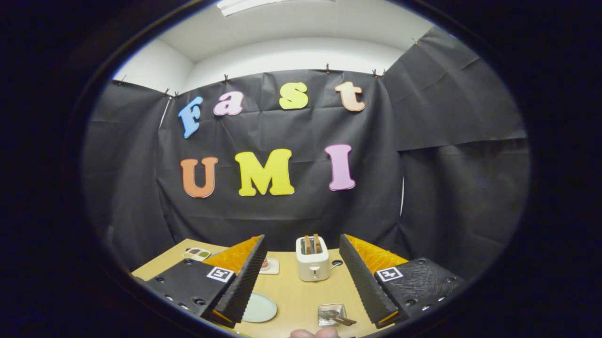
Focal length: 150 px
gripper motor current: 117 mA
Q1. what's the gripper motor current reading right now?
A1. it's 117 mA.

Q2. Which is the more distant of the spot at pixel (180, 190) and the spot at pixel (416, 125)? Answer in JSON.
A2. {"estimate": "spot at pixel (180, 190)"}

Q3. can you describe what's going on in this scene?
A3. a two-jawed gripper is held over a light wooden table with a few kitchen-type items on it. behind the table, black cloth covers the walls and has big colourful letters on it. the view is round and dark at the edges, like a fisheye lens.

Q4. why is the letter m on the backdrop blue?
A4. it's not blue, it's yellow.

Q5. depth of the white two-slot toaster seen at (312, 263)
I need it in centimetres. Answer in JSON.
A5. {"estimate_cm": 44.2}

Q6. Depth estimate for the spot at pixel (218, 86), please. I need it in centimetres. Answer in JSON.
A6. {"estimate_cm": 87.9}

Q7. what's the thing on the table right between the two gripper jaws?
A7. it's a white toaster with what looks like bread sticking out of the top.

